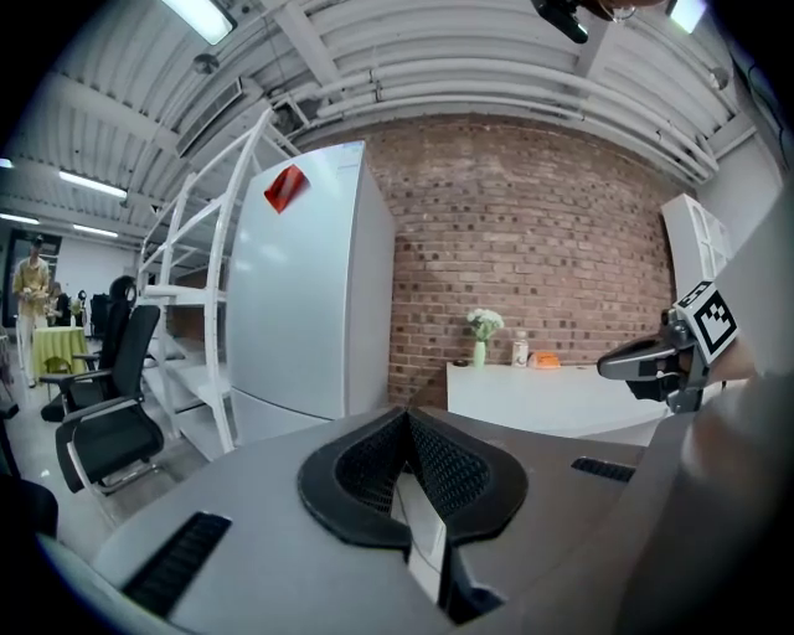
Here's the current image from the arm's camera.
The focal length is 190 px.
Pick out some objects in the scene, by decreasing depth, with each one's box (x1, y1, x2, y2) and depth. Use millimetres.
green vase: [473, 341, 486, 368]; 848 mm
white flower bouquet: [466, 309, 505, 342]; 838 mm
glass jar: [511, 331, 530, 368]; 814 mm
orange object: [529, 351, 561, 370]; 791 mm
orange object: [264, 165, 309, 215]; 473 mm
white refrigerator: [226, 141, 395, 445]; 468 mm

